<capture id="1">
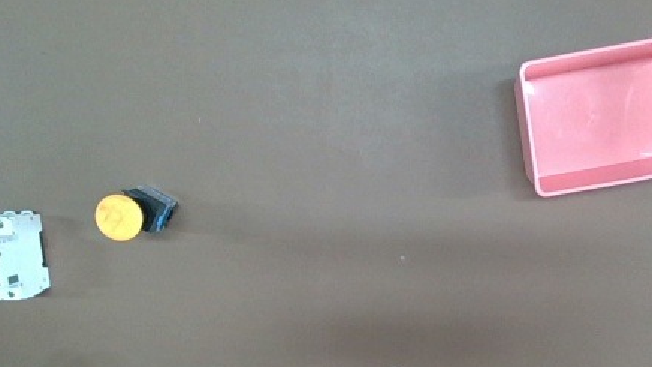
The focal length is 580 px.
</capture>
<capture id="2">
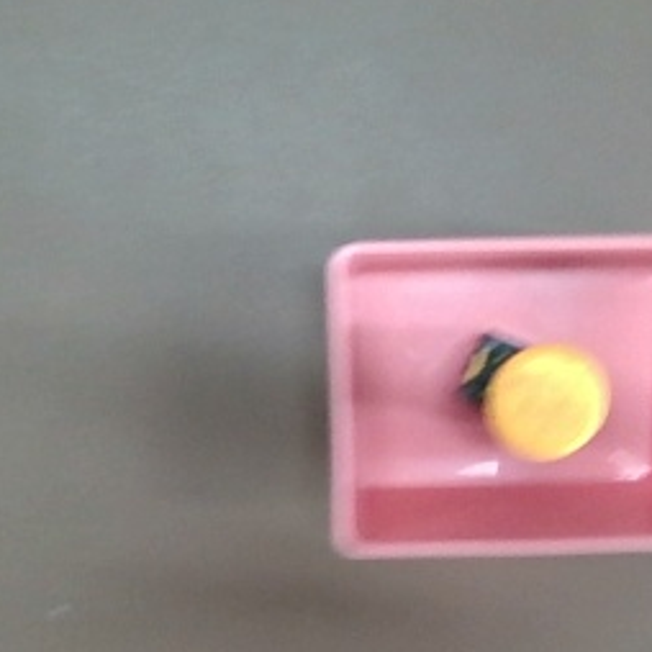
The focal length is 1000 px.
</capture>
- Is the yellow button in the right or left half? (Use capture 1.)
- left
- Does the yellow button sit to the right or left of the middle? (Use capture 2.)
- right
